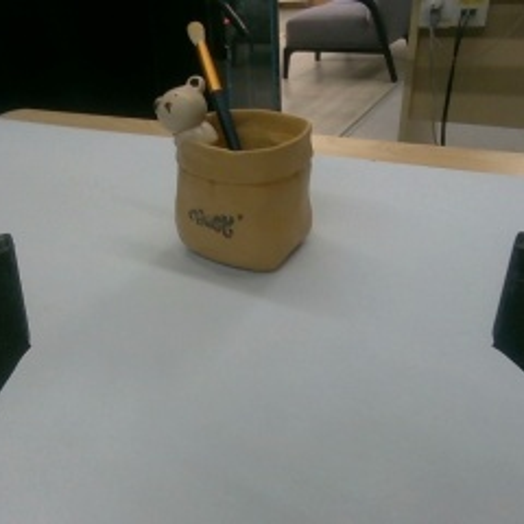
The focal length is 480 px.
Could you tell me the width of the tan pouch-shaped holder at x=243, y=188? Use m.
0.077
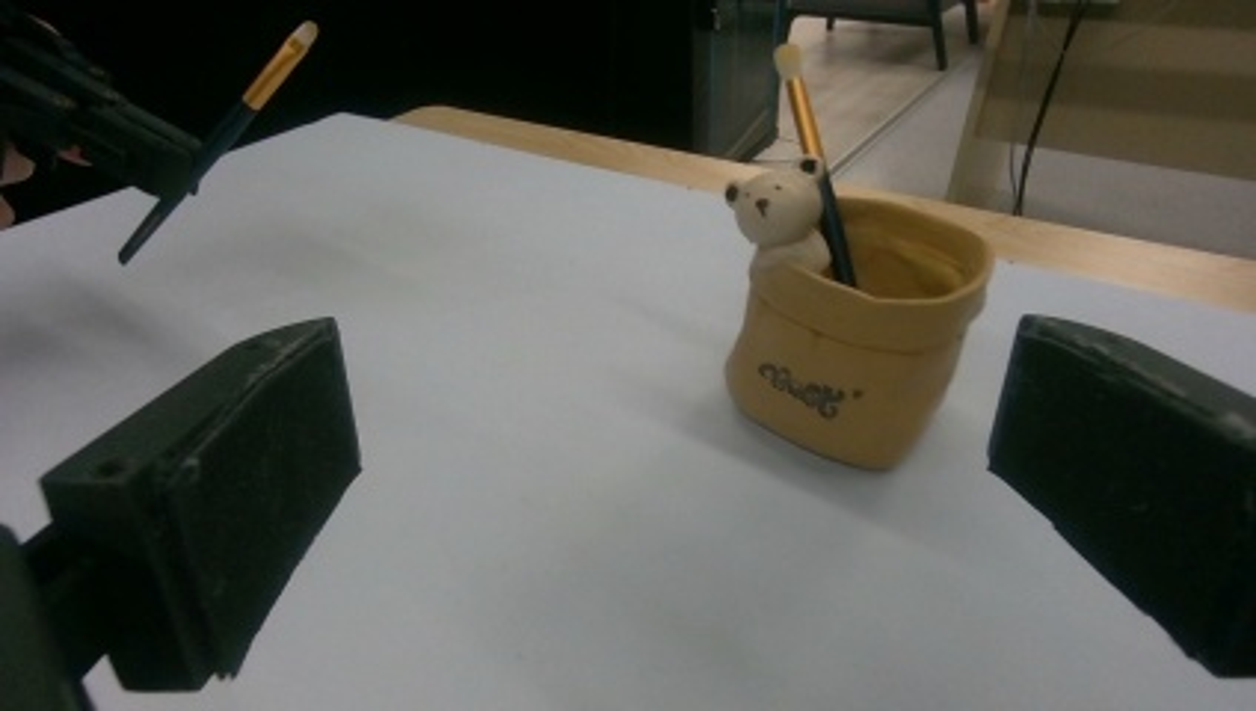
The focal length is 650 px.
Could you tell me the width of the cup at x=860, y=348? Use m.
0.074
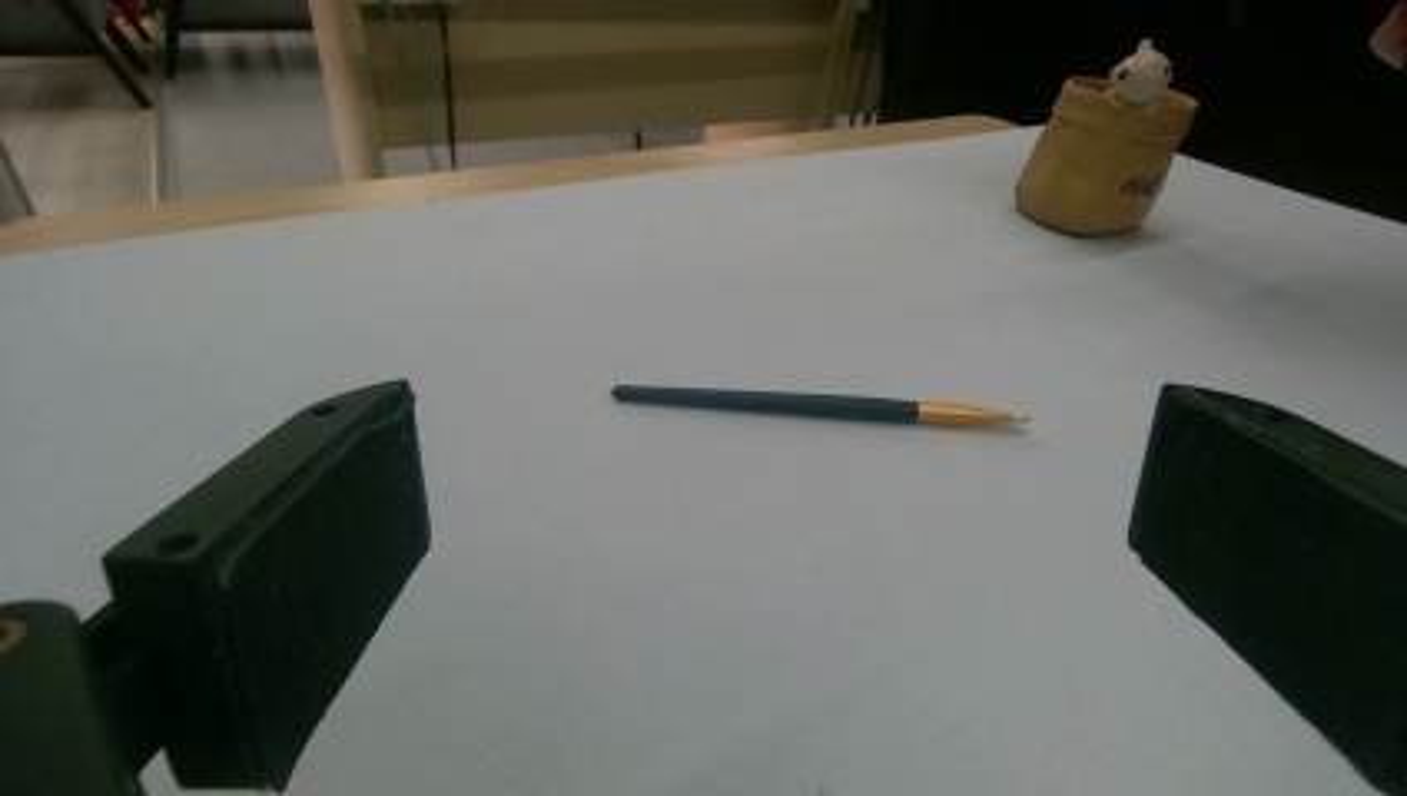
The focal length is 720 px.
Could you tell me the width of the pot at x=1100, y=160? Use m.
0.076
